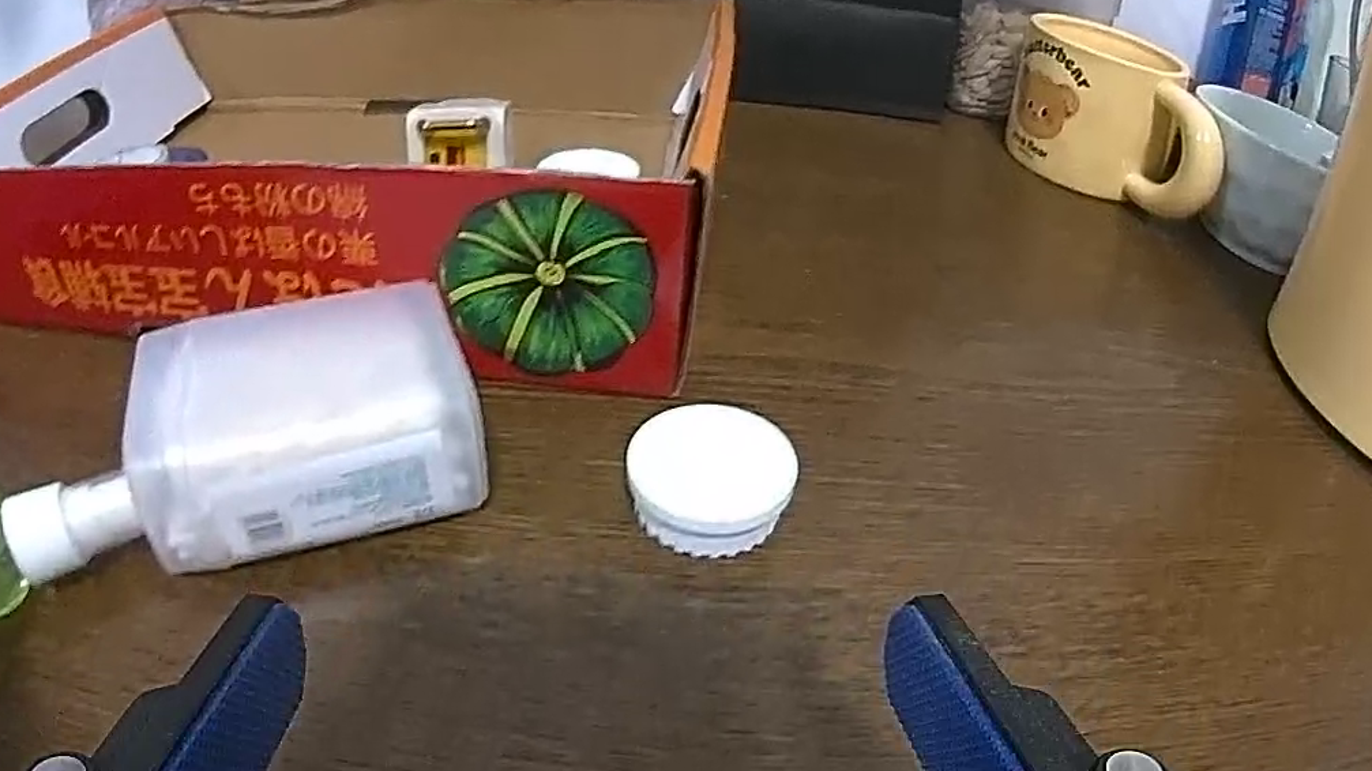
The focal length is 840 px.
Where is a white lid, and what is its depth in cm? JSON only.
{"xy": [711, 476], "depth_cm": 19.4}
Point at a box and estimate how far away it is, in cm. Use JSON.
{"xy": [567, 278], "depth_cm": 21.9}
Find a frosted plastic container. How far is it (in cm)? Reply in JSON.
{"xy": [294, 425], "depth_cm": 17.6}
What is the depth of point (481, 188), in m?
0.205
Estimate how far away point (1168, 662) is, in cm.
16.1
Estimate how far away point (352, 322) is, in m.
0.201
